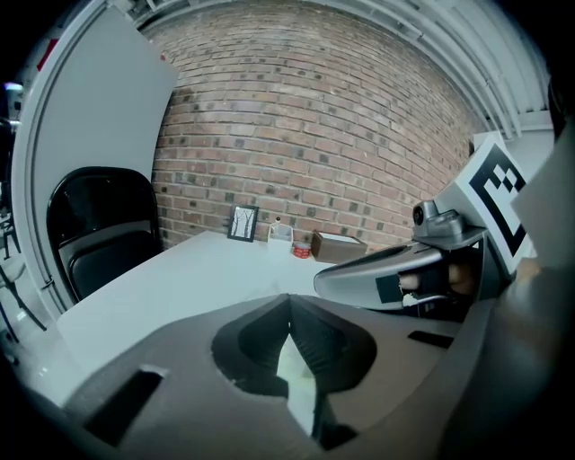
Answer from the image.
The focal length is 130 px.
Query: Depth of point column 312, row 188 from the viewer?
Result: 21.9 inches or so.
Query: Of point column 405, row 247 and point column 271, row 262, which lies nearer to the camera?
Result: Should be point column 405, row 247.
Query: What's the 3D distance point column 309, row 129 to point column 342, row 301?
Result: Best guess: 24.4 inches.
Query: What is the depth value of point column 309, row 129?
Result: About 19.5 inches from the camera.
